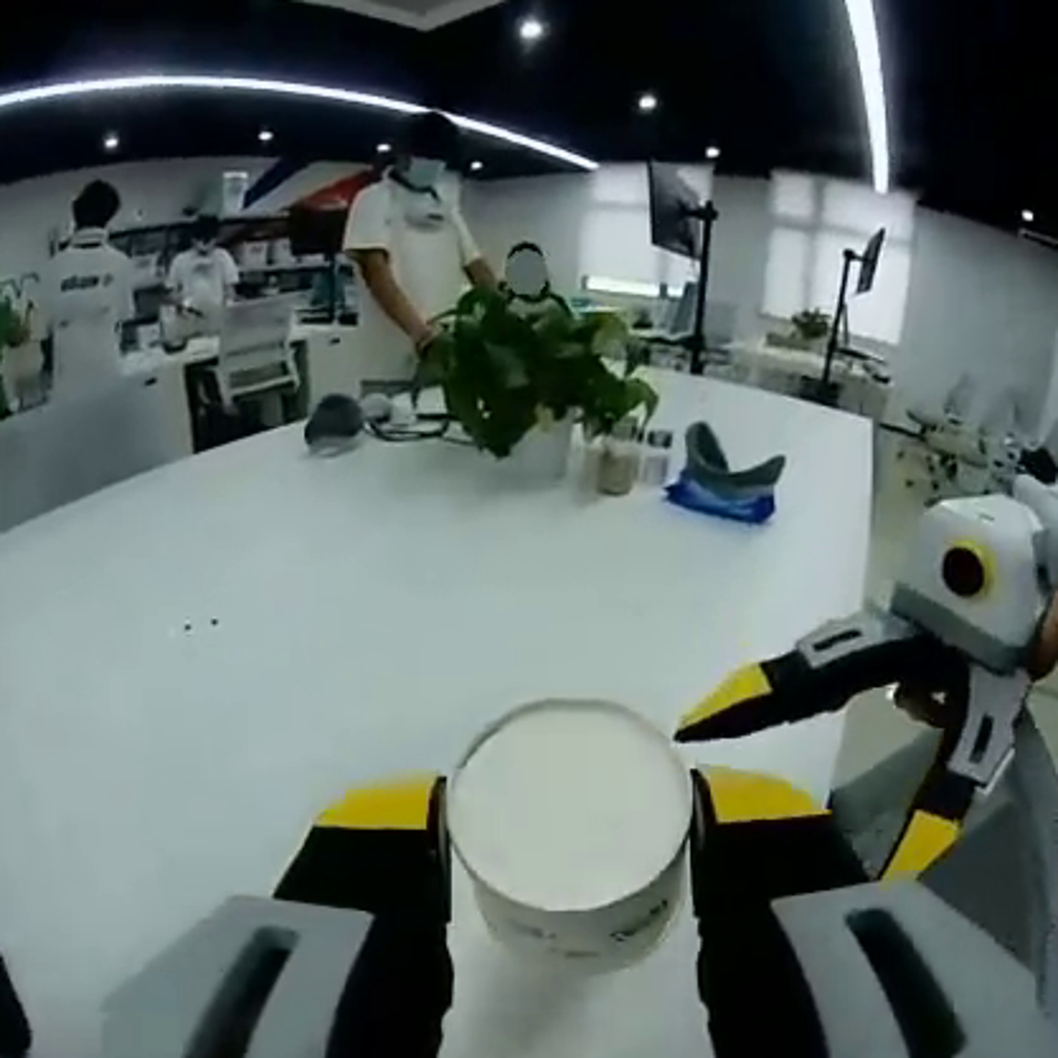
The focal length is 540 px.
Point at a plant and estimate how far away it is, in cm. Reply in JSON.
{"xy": [516, 366], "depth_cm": 76.0}
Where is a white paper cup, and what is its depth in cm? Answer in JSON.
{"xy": [567, 797], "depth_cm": 10.1}
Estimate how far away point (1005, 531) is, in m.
0.166
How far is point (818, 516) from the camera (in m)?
0.874
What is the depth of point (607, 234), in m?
5.335
